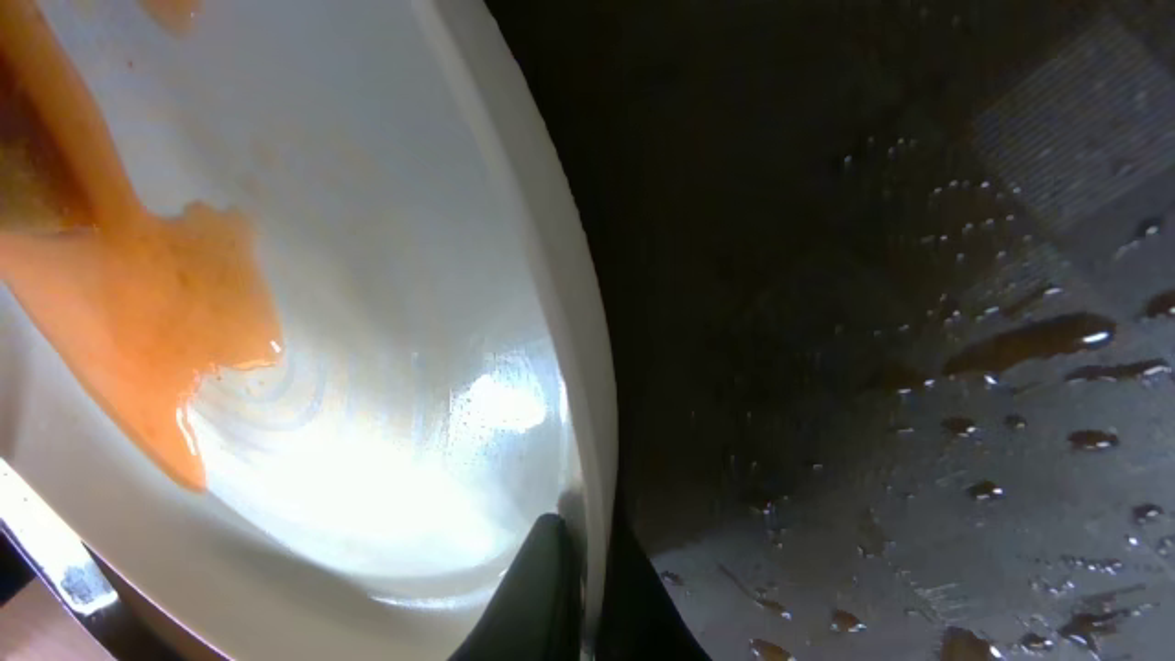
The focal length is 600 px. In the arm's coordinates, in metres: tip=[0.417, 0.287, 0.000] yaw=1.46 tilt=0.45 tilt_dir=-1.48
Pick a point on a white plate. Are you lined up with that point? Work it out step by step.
White plate: at (336, 116)
Going straight down, the gripper lands at: (595, 522)
Gap right in the picture ~ -0.042 m
Gap up in the picture ~ 0.061 m
Picture right, in the arm's axes = (cos(yaw), sin(yaw)) = (cos(1.46), sin(1.46)) = (0.111, 0.994)
Picture up, in the arm's axes = (-sin(yaw), cos(yaw)) = (-0.994, 0.111)
Move = gap right * picture right + gap up * picture up = -0.042 * (0.111, 0.994) + 0.061 * (-0.994, 0.111) = (-0.065, -0.035) m
Target = tip + move = (0.417, 0.287) + (-0.065, -0.035) = (0.352, 0.252) m
Length of the move = sqrt((-0.065)**2 + (-0.035)**2) = 0.074 m
Lined up (within 0.02 m)? 0.074 >= 0.02, so no
